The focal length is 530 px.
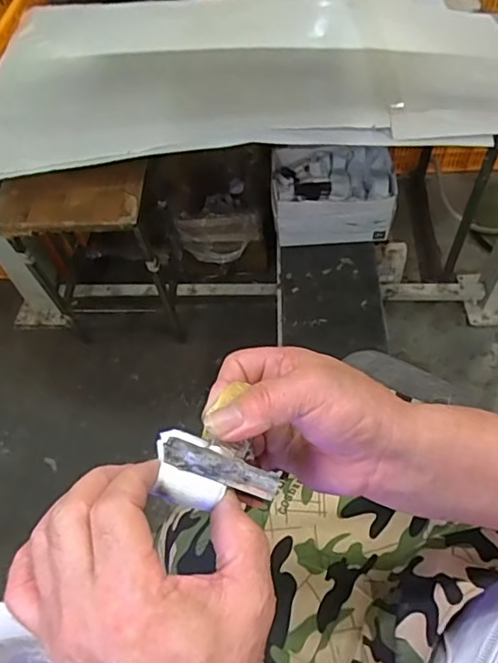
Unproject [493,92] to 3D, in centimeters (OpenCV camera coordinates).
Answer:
(49.2, -48.1, 107.1)

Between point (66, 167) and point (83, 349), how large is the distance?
26.78 inches

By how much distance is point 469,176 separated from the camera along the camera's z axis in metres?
1.85

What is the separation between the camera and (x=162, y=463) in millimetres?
278

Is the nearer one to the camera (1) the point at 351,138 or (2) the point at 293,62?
(1) the point at 351,138

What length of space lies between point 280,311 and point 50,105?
2.417 ft

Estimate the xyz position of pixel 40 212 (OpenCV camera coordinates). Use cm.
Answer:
(-46.4, -26.6, 118.4)

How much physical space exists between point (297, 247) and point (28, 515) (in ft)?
3.38

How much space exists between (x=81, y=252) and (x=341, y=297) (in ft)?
2.65

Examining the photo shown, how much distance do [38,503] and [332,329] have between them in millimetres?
928

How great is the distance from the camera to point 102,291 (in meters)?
1.71

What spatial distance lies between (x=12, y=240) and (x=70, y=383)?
0.51 meters

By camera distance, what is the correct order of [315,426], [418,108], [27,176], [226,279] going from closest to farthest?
1. [315,426]
2. [418,108]
3. [27,176]
4. [226,279]

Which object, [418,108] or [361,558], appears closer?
[361,558]

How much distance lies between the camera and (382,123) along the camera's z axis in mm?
1054

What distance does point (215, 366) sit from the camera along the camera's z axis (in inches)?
63.65

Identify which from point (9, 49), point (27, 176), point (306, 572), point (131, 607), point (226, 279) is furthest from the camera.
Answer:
point (226, 279)

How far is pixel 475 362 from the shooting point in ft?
5.05

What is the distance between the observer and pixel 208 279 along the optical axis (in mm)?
1697

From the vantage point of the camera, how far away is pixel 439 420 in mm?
309

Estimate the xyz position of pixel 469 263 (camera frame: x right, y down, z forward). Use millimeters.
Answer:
(720, -222, 1735)

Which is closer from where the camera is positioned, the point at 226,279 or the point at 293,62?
the point at 293,62

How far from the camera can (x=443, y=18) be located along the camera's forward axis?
47.35 inches
